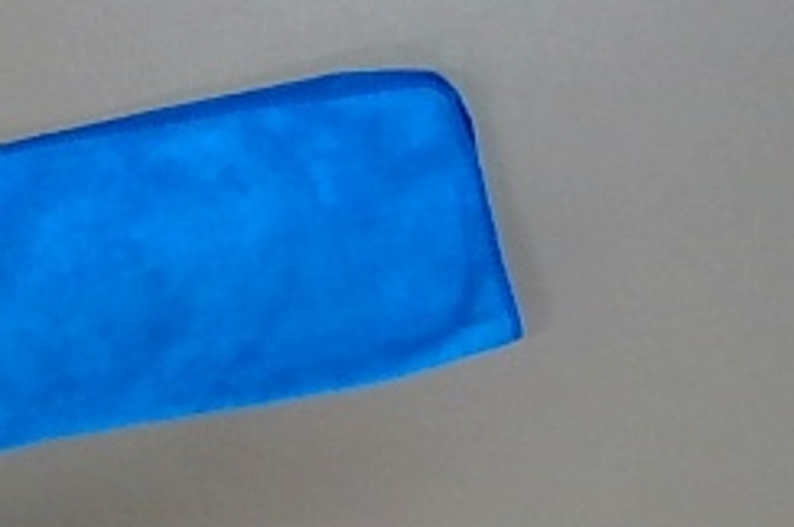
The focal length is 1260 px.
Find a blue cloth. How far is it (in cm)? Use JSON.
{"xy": [278, 242], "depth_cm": 61.2}
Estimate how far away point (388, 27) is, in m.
0.60
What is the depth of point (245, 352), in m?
0.62
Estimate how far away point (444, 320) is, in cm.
61.8
